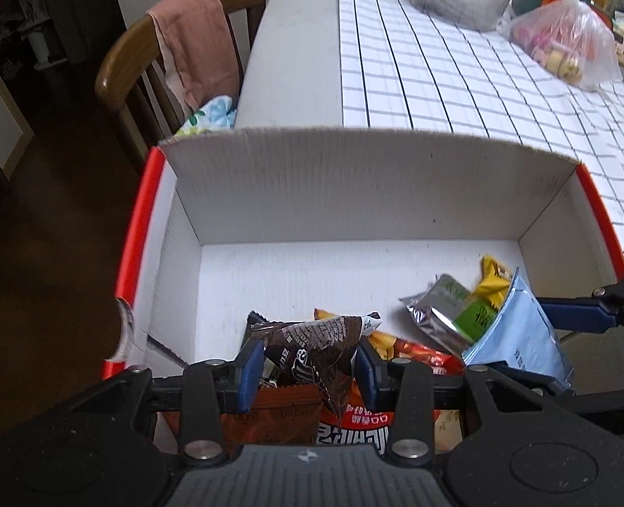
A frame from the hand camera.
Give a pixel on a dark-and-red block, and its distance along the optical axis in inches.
I can't tell, because I don't see any dark-and-red block.
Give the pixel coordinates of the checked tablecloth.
(453, 78)
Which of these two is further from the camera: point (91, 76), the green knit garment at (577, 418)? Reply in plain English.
The camera can't see the green knit garment from here.
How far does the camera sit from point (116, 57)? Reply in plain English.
Roughly 15.8 inches.
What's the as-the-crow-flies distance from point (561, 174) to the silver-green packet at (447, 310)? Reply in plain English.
That's roughly 5.1 inches.
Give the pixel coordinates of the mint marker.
I can't see the mint marker here.
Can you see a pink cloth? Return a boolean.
True
